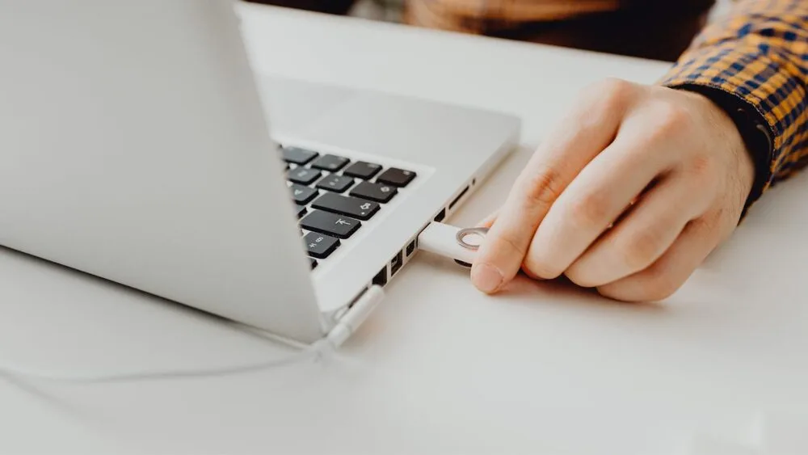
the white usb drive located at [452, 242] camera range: 43.2 cm.
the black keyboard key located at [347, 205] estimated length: 2.9 cm.
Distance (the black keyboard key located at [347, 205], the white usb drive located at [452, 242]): 5.1 cm.
